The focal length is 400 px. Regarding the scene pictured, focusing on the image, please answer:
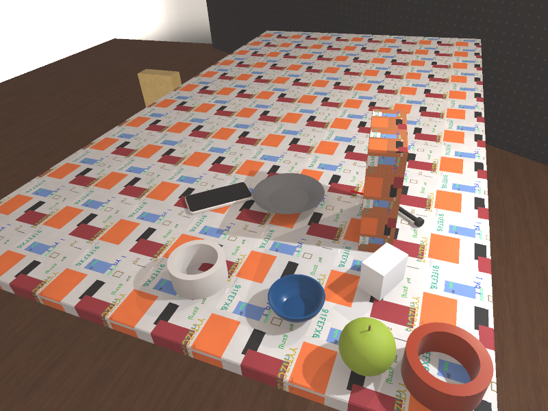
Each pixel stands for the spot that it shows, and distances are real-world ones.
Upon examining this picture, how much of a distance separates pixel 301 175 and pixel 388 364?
508mm

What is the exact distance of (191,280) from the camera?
64.7 centimetres

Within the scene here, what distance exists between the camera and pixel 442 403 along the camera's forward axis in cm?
48.9

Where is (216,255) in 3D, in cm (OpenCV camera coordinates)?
(-10.2, 8.9, 70.9)

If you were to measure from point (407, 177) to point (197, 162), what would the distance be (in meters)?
0.533

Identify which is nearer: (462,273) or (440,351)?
(440,351)

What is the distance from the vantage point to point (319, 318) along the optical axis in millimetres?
630

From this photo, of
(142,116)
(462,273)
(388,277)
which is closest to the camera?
(388,277)

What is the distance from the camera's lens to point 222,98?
1.411 m

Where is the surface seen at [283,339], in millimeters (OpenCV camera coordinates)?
(14, 204, 603)

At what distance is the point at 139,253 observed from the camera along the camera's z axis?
777 mm

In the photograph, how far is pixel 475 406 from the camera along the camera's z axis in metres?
0.498

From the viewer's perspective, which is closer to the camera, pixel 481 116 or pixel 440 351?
pixel 440 351

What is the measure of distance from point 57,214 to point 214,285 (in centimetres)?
46.5

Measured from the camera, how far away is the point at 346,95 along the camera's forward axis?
4.494 ft

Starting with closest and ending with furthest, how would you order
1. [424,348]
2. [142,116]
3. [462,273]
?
1. [424,348]
2. [462,273]
3. [142,116]

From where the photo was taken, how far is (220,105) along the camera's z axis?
53.59 inches

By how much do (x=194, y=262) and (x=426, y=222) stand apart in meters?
0.466

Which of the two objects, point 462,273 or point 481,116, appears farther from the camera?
point 481,116

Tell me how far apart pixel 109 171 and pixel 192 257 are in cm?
45.4

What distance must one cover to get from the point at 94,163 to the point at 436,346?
939mm

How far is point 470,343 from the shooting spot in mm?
527

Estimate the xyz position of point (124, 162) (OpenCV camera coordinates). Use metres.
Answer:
(-0.405, -0.116, 1.072)
